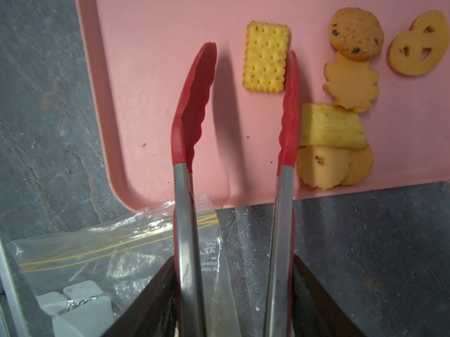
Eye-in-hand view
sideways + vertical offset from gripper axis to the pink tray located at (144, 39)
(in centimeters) left: 7.3 / up: 10.3
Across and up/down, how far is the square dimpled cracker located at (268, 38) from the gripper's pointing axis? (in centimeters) right: 2.3 / up: 10.3
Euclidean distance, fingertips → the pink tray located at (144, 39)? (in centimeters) 16.8
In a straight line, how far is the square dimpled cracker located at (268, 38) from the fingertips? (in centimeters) 14.7
